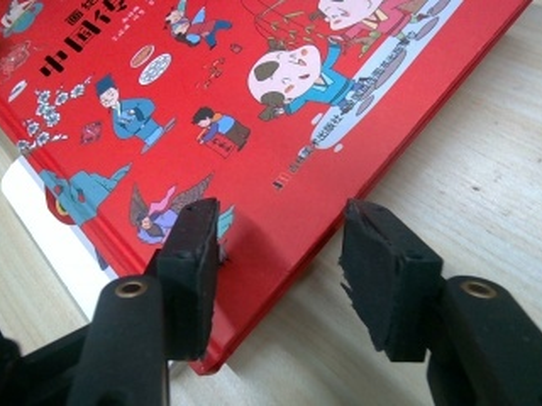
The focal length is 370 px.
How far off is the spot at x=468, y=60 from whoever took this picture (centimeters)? 10.5
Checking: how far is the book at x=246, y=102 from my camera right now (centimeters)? 12.1
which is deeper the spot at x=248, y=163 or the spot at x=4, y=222 spot at x=4, y=222
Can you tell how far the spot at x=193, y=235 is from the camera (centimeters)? 7.4
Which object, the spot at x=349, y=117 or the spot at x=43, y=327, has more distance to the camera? spot at x=43, y=327
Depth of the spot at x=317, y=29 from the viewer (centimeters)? 12.6
